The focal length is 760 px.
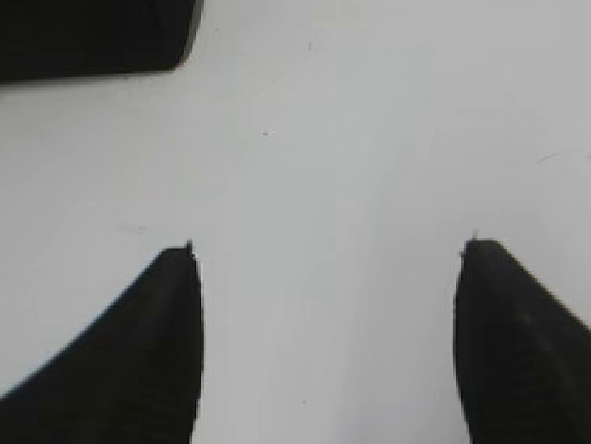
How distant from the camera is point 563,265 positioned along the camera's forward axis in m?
0.35

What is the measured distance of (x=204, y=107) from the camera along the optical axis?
41.8 cm

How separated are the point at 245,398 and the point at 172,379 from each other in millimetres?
246

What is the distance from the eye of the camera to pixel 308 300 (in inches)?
14.15

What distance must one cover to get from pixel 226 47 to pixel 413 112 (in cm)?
11.7

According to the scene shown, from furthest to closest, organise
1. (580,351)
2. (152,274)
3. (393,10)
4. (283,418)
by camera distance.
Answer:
(393,10), (283,418), (152,274), (580,351)

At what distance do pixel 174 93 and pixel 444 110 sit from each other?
15.1 centimetres

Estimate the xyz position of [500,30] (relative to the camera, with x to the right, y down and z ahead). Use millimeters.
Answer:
(118, -110, 425)

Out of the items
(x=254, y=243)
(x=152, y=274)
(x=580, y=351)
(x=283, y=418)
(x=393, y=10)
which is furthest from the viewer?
(x=393, y=10)

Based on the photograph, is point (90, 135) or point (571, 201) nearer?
point (571, 201)

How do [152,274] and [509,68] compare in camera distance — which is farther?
[509,68]

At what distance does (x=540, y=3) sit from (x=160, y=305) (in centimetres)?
39.6

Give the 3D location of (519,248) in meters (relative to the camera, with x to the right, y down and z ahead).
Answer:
(0.107, 0.013, 0.362)

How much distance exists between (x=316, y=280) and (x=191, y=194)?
8.1cm

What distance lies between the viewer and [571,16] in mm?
425

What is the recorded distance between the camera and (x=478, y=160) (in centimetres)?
38.6

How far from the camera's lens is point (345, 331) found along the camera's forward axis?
13.80 inches

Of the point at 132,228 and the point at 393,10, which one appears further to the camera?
the point at 393,10

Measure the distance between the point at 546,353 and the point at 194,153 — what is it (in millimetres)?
331

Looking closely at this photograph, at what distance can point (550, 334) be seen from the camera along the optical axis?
91 mm

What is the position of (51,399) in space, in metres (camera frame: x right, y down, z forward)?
(-0.024, 0.018, 0.080)

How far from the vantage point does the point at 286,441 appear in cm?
33.1

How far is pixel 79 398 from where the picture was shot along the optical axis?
80mm
